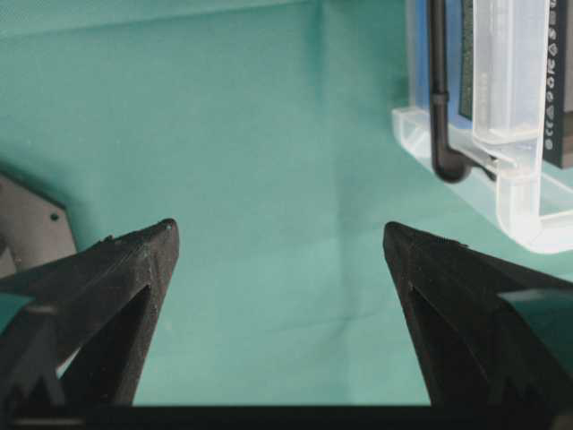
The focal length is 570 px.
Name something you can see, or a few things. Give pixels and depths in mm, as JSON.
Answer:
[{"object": "black rod", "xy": [439, 90], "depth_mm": 296}]

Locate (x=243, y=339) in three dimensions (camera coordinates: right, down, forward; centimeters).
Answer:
(-2.7, 10.3, 45.3)

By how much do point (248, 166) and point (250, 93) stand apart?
51 millimetres

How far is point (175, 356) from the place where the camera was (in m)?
0.448

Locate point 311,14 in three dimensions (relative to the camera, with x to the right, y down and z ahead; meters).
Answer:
(0.022, -0.126, 0.367)

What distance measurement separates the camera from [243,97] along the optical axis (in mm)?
379

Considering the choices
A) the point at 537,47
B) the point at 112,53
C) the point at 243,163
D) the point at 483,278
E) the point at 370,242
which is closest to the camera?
the point at 483,278

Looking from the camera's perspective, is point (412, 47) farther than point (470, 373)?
Yes

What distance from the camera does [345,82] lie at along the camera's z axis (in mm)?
389

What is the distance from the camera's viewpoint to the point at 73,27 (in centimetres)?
34.4

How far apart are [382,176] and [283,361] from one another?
0.568ft

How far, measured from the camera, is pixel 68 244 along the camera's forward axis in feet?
1.249

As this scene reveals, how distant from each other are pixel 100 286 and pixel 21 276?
16 mm

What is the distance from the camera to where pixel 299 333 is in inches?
18.16

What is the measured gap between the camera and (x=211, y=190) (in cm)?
40.0

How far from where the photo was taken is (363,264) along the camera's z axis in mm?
448

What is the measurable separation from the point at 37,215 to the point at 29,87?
8.1 cm

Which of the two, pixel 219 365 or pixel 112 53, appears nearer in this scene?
pixel 112 53
